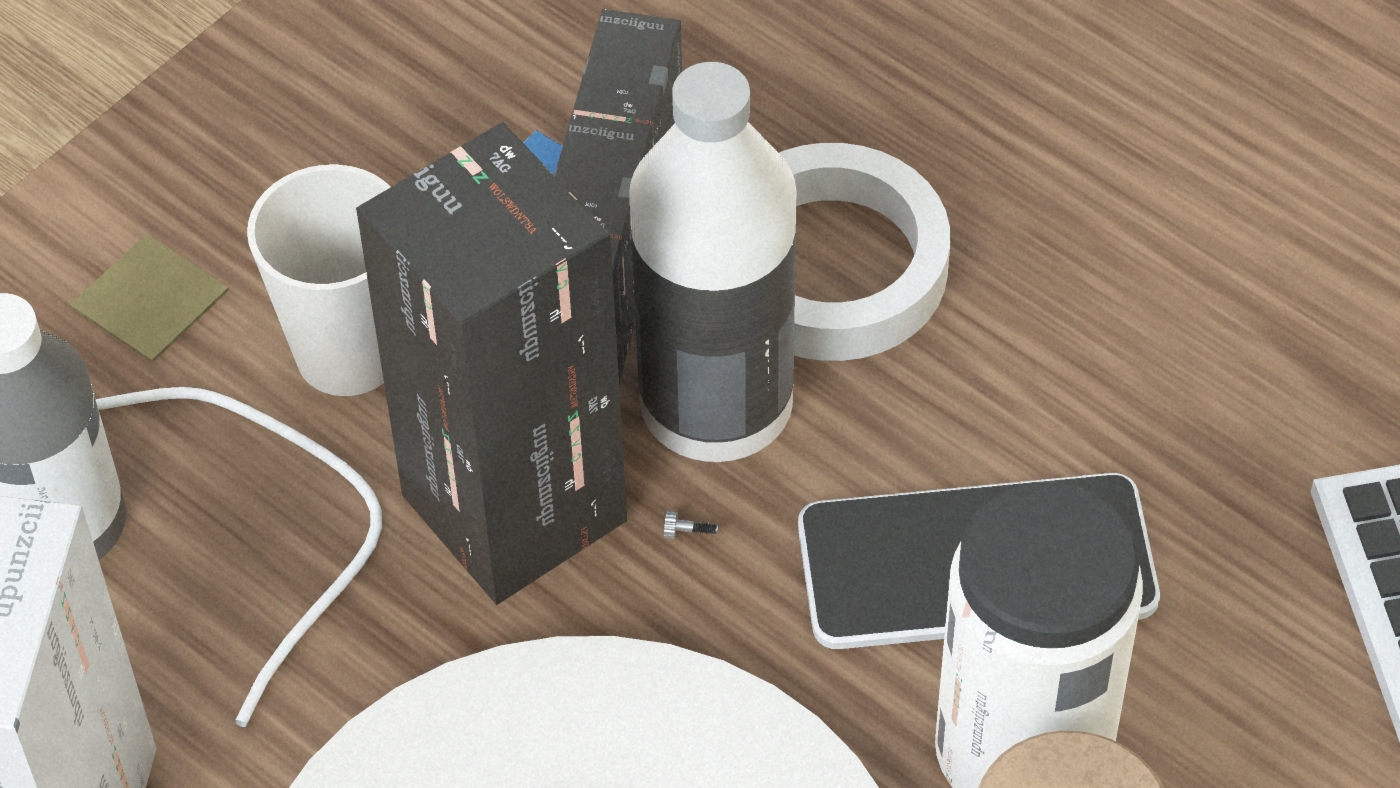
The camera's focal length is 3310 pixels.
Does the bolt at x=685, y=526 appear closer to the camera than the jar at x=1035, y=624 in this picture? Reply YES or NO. NO.
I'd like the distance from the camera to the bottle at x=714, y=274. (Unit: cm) 132cm.
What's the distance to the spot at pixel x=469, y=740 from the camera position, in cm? 134cm.
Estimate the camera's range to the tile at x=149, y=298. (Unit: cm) 149cm.
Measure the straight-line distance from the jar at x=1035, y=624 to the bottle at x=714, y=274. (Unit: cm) 21cm.
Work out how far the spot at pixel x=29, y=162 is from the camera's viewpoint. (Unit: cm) 256cm.
